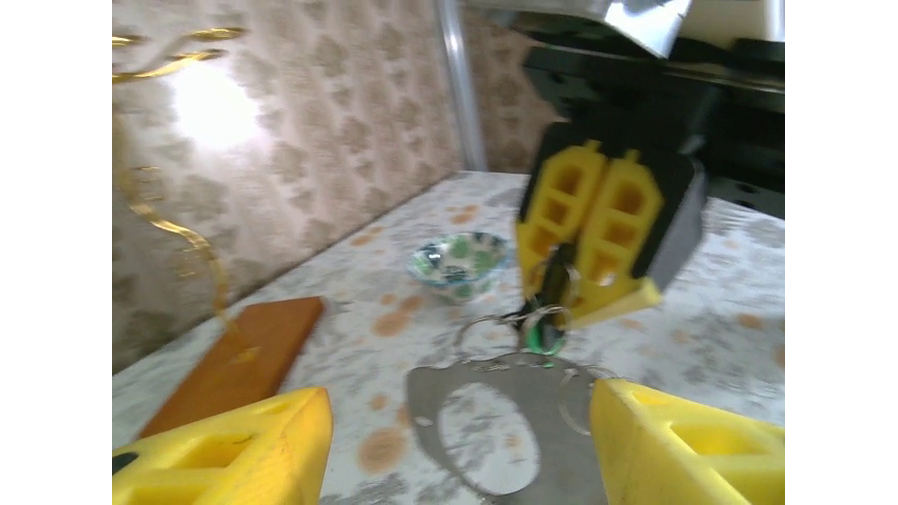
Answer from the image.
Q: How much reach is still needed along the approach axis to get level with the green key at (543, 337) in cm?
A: 5.1
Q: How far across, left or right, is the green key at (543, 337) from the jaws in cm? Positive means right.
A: +3.1
